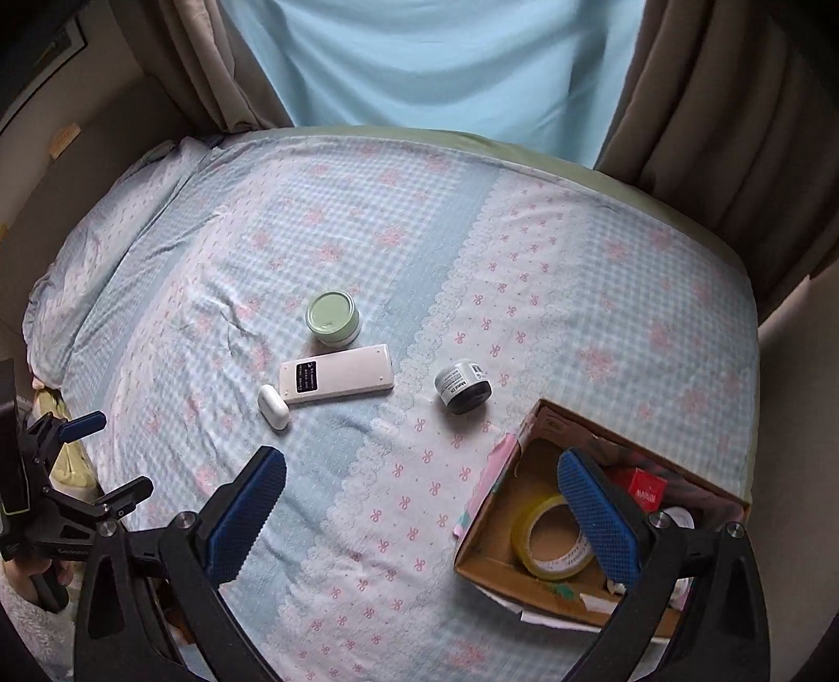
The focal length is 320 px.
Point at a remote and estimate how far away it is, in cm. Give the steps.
Pixel: (359, 370)
Edge pixels: (331, 353), (338, 396)
Size in the image = sqrt((338 - 331)^2 + (396 - 353)^2) = 44 px
True size ≈ 5.7 cm
Depth = focal length * true size / size in the image = 320 * 5.7 / 44 = 41.5 cm
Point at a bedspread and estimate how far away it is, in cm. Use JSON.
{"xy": [583, 304], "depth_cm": 40.7}
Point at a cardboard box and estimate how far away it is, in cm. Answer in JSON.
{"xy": [549, 429], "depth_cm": 31.5}
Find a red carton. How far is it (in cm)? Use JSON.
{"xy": [645, 486], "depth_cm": 22.4}
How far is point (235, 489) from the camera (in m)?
0.082
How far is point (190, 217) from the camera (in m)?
0.625
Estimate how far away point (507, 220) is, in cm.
47.6
